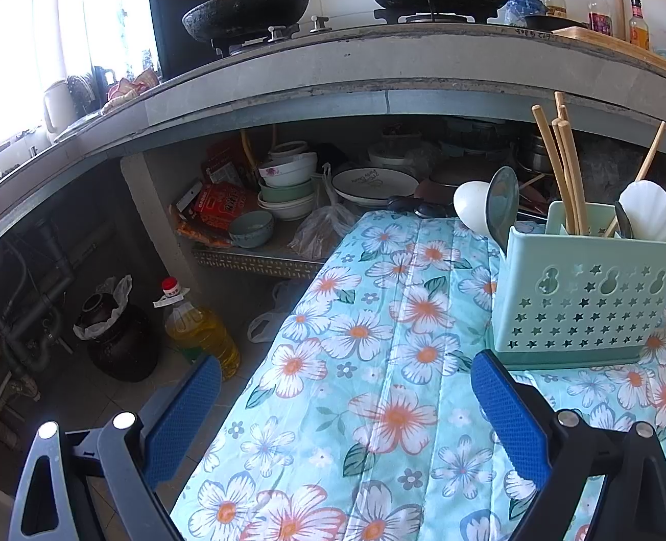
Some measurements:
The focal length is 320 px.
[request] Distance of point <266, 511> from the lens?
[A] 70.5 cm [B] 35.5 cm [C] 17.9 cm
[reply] [C]
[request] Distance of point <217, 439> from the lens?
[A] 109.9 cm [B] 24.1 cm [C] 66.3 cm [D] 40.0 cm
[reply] [B]
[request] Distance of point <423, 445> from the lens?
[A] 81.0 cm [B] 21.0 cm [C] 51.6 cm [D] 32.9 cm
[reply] [B]
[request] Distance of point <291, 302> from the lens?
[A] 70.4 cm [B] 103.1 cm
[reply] [B]
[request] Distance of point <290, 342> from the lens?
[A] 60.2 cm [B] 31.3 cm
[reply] [B]
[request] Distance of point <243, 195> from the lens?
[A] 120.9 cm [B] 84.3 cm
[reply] [B]
